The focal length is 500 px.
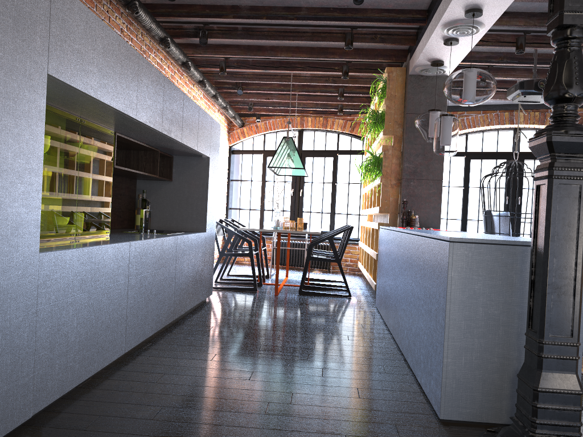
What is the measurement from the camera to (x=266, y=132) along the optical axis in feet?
29.5

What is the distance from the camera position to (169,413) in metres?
2.23

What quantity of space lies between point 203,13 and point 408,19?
1.79 meters

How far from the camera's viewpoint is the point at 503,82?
6.30 metres

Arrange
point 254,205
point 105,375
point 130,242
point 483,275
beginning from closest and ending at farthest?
point 483,275 < point 105,375 < point 130,242 < point 254,205

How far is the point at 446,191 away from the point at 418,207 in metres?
40.9

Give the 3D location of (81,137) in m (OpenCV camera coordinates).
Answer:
(-1.25, -0.50, 3.00)

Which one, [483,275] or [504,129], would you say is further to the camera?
[504,129]

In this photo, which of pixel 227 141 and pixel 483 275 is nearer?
pixel 483 275

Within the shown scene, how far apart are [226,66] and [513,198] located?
4775 mm

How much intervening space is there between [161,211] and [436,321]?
10.4 ft

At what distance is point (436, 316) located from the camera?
246cm

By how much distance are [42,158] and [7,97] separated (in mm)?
299

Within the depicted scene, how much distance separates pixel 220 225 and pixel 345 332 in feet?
7.83

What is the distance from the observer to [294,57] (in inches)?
215

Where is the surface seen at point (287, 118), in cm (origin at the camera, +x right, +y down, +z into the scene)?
(-7, -180, 880)

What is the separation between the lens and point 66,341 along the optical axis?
7.47 ft

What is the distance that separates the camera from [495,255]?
2262mm

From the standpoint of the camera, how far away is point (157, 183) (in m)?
4.86

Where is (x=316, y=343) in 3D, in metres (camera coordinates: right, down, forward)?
(0.18, 0.87, 3.59)

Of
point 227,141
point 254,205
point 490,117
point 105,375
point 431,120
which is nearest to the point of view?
point 105,375

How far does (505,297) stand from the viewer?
2262 millimetres

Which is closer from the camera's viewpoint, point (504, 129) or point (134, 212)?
point (134, 212)
